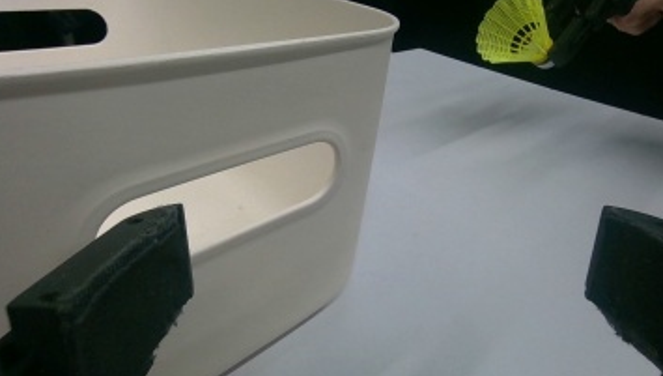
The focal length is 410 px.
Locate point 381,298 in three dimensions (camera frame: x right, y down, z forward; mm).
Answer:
(30, 64, 232)

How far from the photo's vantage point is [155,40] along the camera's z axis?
0.305 meters

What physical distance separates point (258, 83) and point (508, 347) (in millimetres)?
183

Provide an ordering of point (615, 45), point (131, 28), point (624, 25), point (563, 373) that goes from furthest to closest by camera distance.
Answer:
point (615, 45) > point (624, 25) > point (131, 28) > point (563, 373)

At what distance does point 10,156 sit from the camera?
9.0cm

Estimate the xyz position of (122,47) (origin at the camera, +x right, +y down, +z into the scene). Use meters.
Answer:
(-0.159, -0.107, 0.316)

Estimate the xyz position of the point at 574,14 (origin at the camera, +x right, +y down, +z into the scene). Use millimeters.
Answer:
(246, -175, 395)

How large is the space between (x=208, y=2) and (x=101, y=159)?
191 mm

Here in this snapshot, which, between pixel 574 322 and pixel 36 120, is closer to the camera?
pixel 36 120

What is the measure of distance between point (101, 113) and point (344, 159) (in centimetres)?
9.4

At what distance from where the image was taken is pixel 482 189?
13.44 inches

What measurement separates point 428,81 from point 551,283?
0.404 meters

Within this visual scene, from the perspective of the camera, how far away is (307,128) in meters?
0.147

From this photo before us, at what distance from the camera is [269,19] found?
22.3 cm

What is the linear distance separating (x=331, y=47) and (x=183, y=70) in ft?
0.171

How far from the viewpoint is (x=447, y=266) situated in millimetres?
257

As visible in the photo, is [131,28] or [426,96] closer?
[131,28]

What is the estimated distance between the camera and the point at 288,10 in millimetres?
210

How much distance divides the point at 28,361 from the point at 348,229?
6.04 inches

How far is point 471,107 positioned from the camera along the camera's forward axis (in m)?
0.511

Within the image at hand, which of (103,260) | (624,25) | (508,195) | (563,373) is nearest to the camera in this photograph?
(103,260)

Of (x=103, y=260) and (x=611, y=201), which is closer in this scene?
(x=103, y=260)

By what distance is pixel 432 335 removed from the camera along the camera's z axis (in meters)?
0.212
